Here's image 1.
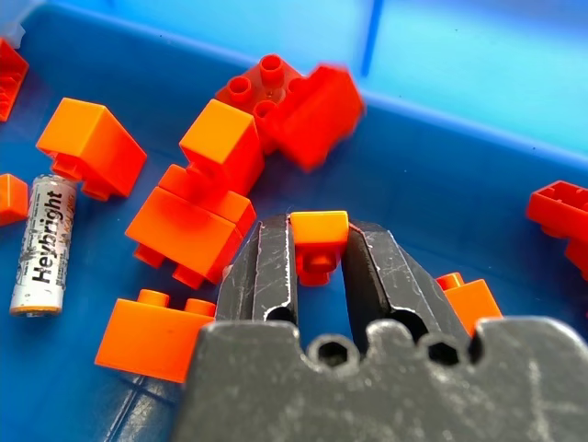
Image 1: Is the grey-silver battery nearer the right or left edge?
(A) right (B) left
B
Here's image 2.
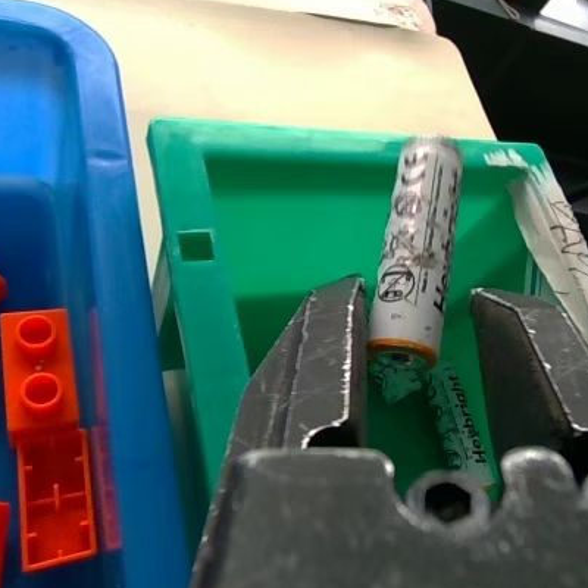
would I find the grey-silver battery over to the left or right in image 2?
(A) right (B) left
A
